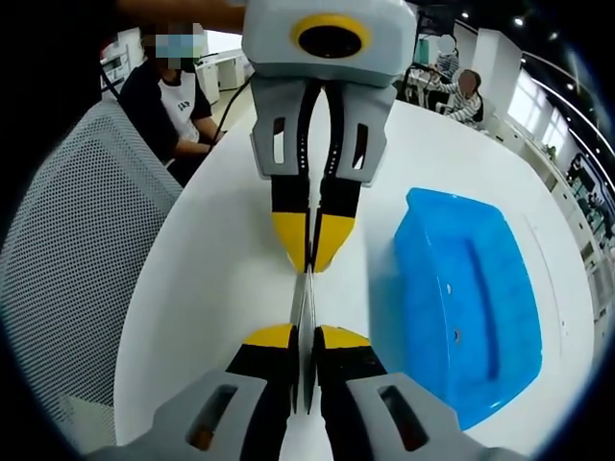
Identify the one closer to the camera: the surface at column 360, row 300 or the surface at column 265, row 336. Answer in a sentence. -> The surface at column 265, row 336 sits closer.
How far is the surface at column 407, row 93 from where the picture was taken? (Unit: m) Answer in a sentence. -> The depth is 1.626 m.
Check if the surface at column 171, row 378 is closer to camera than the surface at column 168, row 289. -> Yes.
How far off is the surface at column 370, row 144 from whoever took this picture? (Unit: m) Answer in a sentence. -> It's roughly 0.104 m from the lens.
